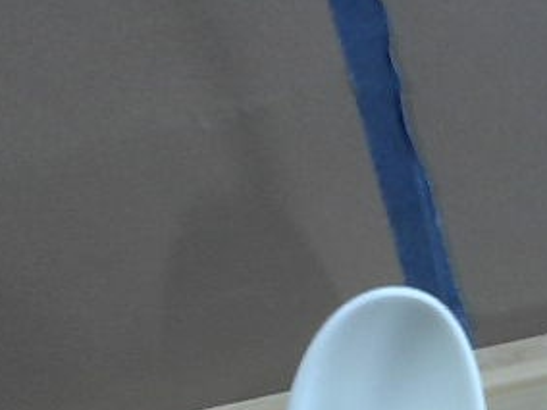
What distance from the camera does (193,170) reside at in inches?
6.74

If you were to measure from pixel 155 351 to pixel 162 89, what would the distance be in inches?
1.99

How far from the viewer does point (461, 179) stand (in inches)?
6.67

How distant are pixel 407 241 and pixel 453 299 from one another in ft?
0.048

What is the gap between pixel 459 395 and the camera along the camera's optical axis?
153mm

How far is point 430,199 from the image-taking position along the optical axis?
17.0cm

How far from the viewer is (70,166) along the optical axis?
0.172 metres

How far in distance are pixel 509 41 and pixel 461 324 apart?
2.16 inches

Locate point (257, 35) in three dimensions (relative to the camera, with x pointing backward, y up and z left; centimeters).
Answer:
(-16.8, 3.2, 0.3)

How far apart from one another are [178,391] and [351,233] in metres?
0.046

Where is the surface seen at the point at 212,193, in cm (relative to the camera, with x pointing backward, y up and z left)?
(-17.2, 0.2, 1.1)

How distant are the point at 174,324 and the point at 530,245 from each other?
7.0 cm

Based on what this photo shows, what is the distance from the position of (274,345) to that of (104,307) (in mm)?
33

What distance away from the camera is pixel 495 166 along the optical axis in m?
0.169

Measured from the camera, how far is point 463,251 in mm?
171

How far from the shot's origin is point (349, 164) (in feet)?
0.558

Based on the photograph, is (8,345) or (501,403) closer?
(501,403)

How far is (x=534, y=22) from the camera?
166mm

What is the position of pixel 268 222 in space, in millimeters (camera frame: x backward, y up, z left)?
(-172, -3, 1)
